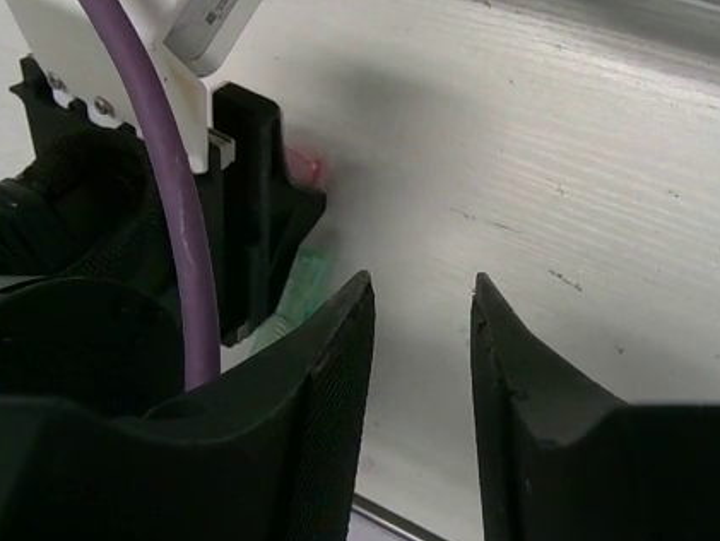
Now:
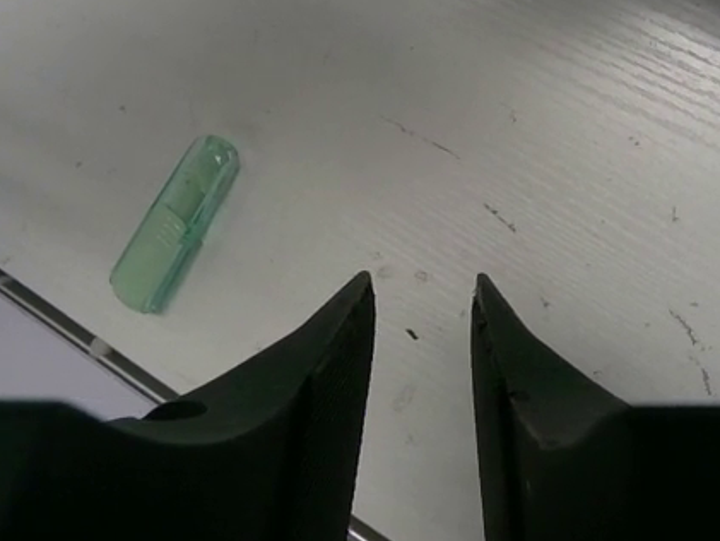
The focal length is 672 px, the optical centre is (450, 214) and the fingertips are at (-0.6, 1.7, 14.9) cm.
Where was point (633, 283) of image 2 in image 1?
[697, 320]
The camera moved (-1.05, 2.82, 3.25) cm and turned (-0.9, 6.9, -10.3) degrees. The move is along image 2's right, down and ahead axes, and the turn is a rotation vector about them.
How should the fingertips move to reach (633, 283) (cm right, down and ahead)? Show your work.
Same point in image 1: (697, 320)
Lens distortion: small
Corrected for the turn = (697, 320) rotated by (0.9, -6.9, 10.3) degrees = (588, 340)
Disparity in y = 340 − 283 = 57 px
Pixels from centre = 340 − 214 = 126 px
Depth = (focal length × move down − pixels from centre × move ahead) / disparity = (672 × 2.82 − 126 × 3.25) / 57 = (1895.04 − 409.5) / 57 = 1485.54 / 57 = 26.1 cm
Right of the camera = (x − centre x) × depth / focal length = (633 − 450) × 26.1 / 672 = 7.1 cm
Down from the camera = (y − centre y) × depth / focal length = (283 − 214) × 26.1 / 672 = 2.7 cm
Offset = (right, down, depth) − fingertips = (7.1, 2.7, 26.1) − (-0.6, 1.7, 14.9) = (7.7, 1.0, 11.2) cm
Would the fingertips close on that exact spot? no
